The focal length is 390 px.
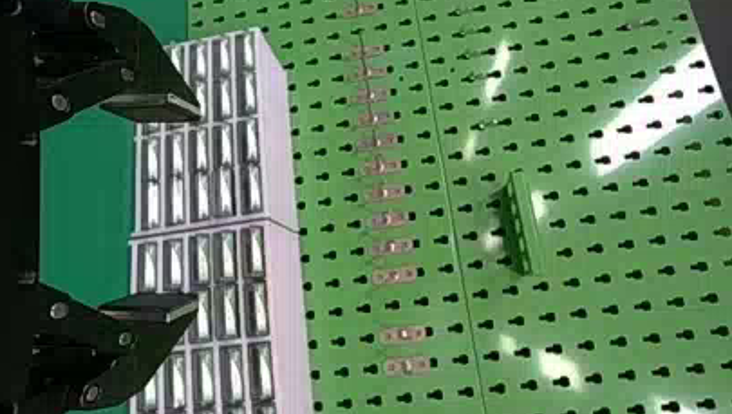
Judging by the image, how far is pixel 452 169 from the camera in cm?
71.0

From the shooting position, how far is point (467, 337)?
2.109ft

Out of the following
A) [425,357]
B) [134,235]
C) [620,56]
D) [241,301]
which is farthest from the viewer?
[620,56]

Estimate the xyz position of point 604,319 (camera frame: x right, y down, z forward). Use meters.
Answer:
(0.383, 0.180, 0.620)

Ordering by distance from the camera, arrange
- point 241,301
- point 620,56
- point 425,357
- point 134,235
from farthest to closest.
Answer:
1. point 620,56
2. point 425,357
3. point 134,235
4. point 241,301

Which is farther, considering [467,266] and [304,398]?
[467,266]

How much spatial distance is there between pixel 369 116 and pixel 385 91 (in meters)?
0.06

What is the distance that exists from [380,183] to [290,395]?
379 millimetres

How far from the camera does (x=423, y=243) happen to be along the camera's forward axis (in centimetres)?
68.6

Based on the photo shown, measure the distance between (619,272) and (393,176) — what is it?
409 millimetres

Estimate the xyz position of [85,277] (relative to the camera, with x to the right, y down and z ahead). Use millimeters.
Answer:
(-367, 93, 507)

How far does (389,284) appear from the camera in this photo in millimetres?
678

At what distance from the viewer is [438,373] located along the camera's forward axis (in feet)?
2.09

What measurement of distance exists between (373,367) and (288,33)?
0.69 m

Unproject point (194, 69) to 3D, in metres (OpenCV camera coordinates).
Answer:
(-0.287, -0.230, 0.650)

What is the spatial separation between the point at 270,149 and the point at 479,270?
1.322 feet

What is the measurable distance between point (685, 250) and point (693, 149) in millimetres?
185

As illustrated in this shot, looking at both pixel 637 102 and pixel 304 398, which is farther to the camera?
pixel 637 102

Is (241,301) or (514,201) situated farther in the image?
(514,201)

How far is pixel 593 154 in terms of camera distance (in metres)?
0.68

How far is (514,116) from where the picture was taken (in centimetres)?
71.5

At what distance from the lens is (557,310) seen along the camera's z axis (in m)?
0.63

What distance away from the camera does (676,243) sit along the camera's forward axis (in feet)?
2.07
